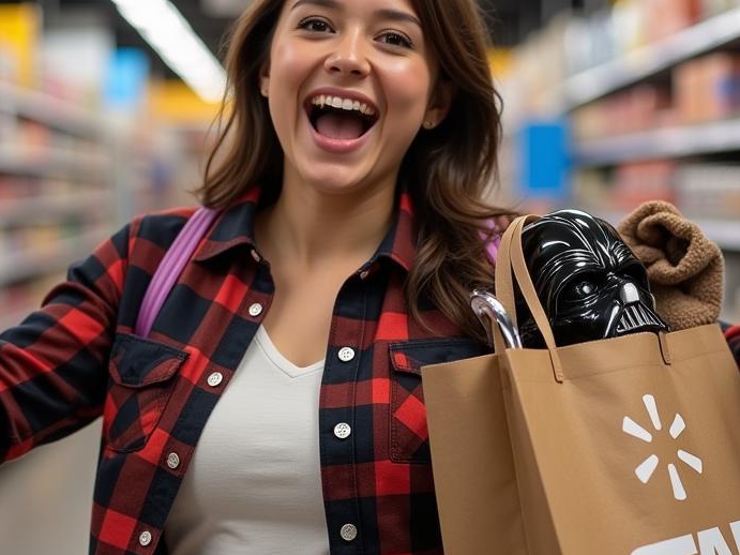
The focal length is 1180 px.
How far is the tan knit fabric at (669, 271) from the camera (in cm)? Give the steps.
Opposite edges: (651, 202), (710, 323)
True size ≈ 15.8 cm
Apparent size = √((710 − 651)² + (323 − 202)²) = 135 px
Depth = focal length × true size / apparent size = 1180 × 15.8 / 135 = 138.1 cm
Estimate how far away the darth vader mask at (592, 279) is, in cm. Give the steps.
Opposite edges: (516, 324), (666, 324)
True size ≈ 15.9 cm
Apparent size = 666 − 516 = 150 px
Depth = focal length × true size / apparent size = 1180 × 15.9 / 150 = 125.1 cm
